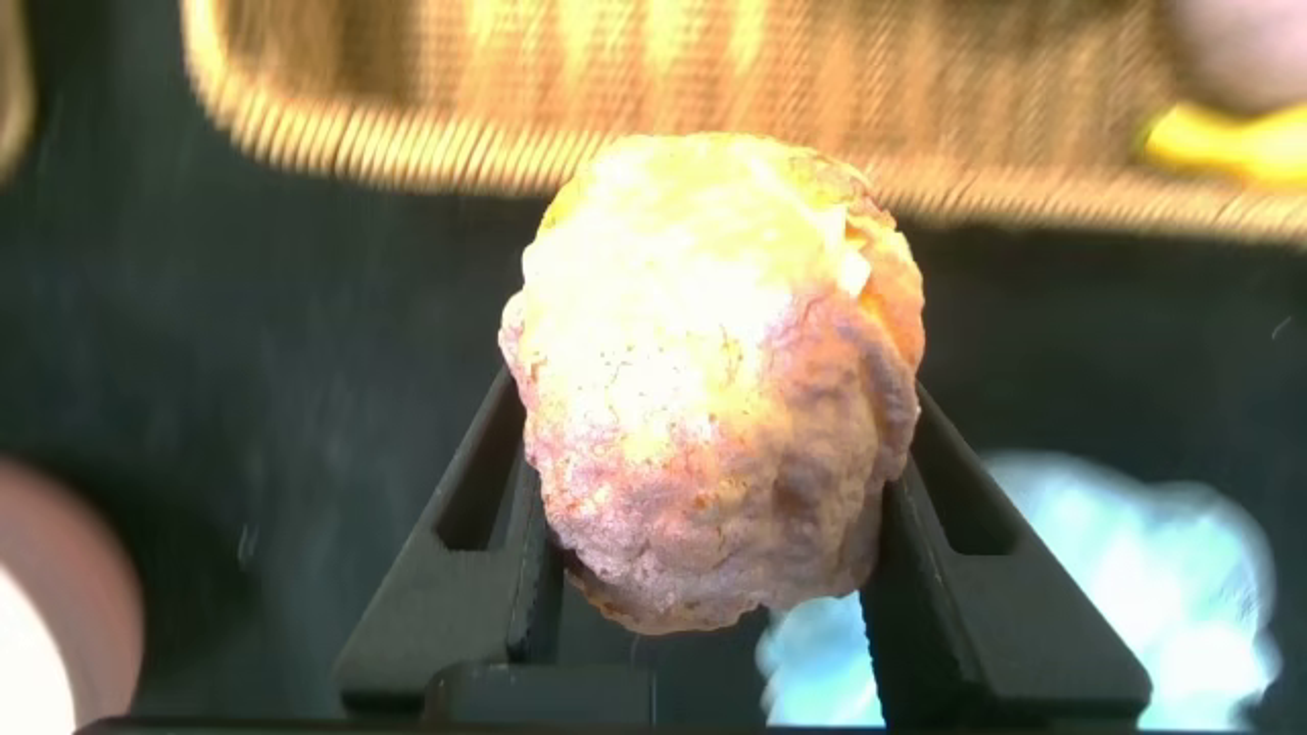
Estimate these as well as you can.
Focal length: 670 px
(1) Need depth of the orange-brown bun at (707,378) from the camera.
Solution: 0.073 m
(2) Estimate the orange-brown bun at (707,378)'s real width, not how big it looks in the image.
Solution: 0.049 m
